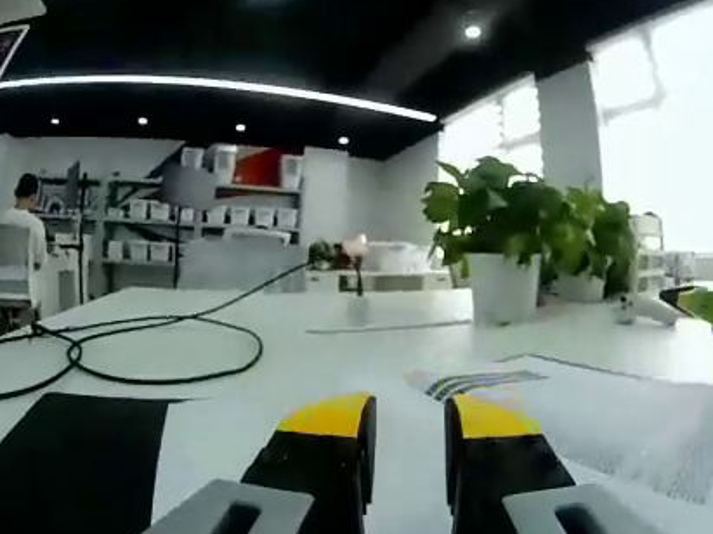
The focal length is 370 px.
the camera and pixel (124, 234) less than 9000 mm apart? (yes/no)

yes

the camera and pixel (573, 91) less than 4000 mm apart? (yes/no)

yes

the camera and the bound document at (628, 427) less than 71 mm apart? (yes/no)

no

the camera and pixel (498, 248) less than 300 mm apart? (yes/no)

no

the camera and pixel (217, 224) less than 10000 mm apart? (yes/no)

yes

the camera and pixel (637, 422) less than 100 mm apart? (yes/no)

no

